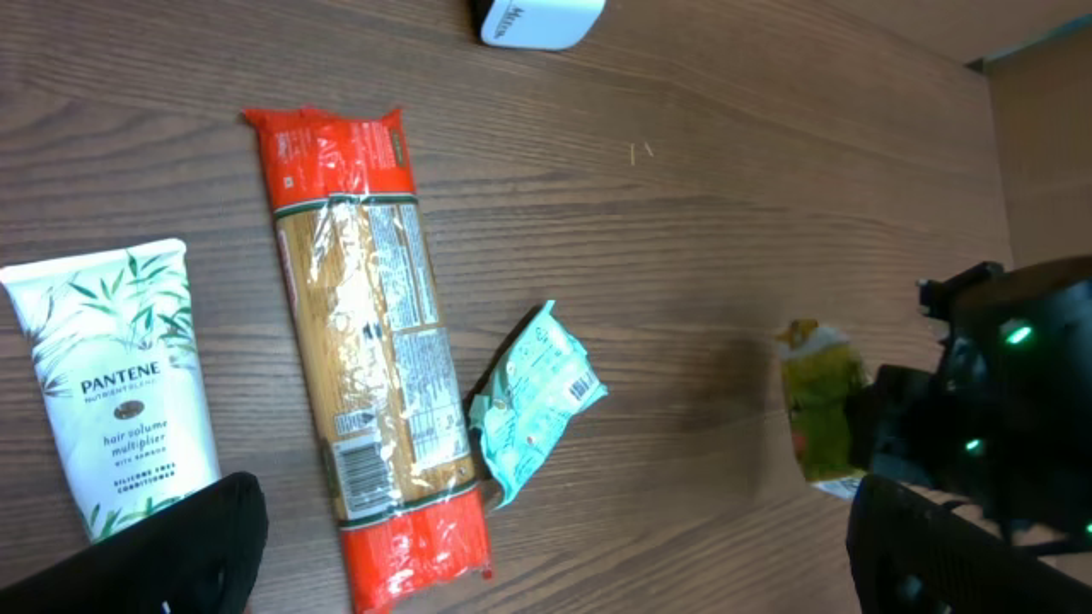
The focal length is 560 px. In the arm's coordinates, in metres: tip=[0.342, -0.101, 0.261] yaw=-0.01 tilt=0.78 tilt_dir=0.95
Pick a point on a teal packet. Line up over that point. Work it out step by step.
Teal packet: at (543, 386)
Going straight down, the gripper lands at: (322, 425)
Error right in the picture ≈ 0.138 m
Error up in the picture ≈ 0.025 m
Picture right, in the arm's axes = (cos(yaw), sin(yaw)) = (cos(-0.01), sin(-0.01)) = (1.000, -0.010)
Picture up, in the arm's axes = (-sin(yaw), cos(yaw)) = (0.010, 1.000)
Move = error right × picture right + error up × picture up = 0.138 × (1.000, -0.010) + 0.025 × (0.010, 1.000) = (0.138, 0.024) m
Target = tip + move = (0.342, -0.101) + (0.138, 0.024) = (0.480, -0.077) m
Distance to move = √(0.138² + 0.024²) = 0.140 m
Lined up to begin with (within 0.02 m)? 0.140 ≥ 0.02, so no
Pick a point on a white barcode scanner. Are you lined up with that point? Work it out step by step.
White barcode scanner: at (524, 24)
Going straight down, the gripper lands at: (322, 425)
Error right in the picture ≈ 0.114 m
Error up in the picture ≈ 0.283 m
Picture right, in the arm's axes = (cos(yaw), sin(yaw)) = (cos(-0.01), sin(-0.01)) = (1.000, -0.010)
Picture up, in the arm's axes = (-sin(yaw), cos(yaw)) = (0.010, 1.000)
Move = error right × picture right + error up × picture up = 0.114 × (1.000, -0.010) + 0.283 × (0.010, 1.000) = (0.117, 0.282) m
Target = tip + move = (0.342, -0.101) + (0.117, 0.282) = (0.459, 0.181) m
Distance to move = √(0.117² + 0.282²) = 0.305 m
Lined up (within 0.02 m)? 0.305 ≥ 0.02, so no
